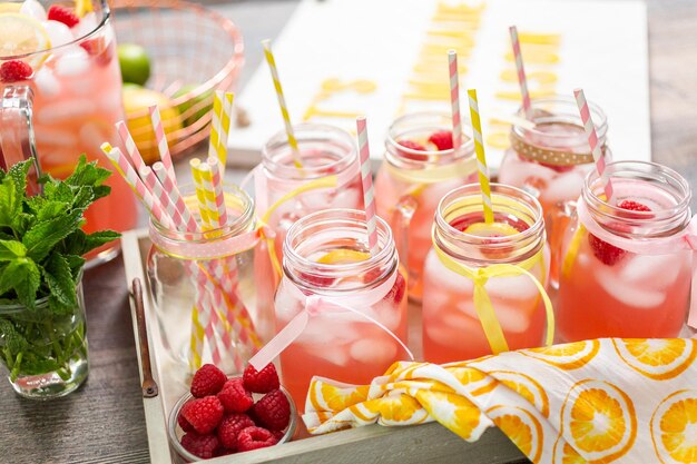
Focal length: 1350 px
For a 10 centimetres opening, is the glass bowl of raspberries narrow enough?
[A] Yes
[B] No
A
Would the glass mason jar with pink lemonade located at (339,300) go between two walls 4 centimetres apart?
[A] Yes
[B] No
B
Could a parallel gripper set to 10 centimetres close around the mason jar located at (418,184)?
[A] No
[B] Yes
B
I'd like the real length of the mason jar located at (418,184), please.
[A] 29.3 centimetres
[B] 13.5 centimetres
B
What's the actual width across the yellow striped straw located at (480,156)?
0.6 centimetres
How wide is the pink striped straw located at (367,185), so I know how far to open the claw?
0.6 centimetres
